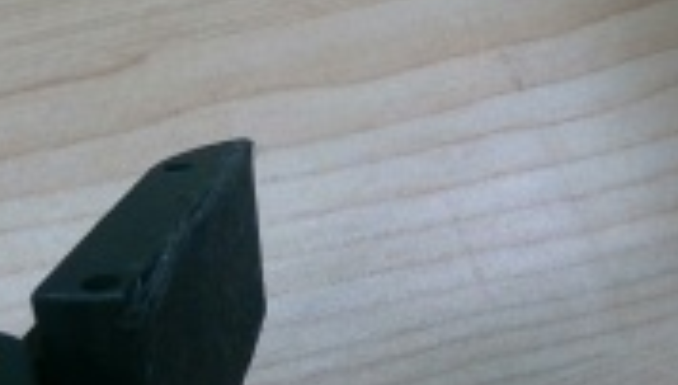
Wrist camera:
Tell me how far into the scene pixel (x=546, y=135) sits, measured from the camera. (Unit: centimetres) 15.4
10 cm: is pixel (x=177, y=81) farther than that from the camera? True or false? true
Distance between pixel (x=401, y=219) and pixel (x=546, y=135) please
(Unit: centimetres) 3.3
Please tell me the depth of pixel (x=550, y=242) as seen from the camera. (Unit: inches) 5.6
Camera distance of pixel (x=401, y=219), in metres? 0.146
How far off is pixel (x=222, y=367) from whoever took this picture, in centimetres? 8.9
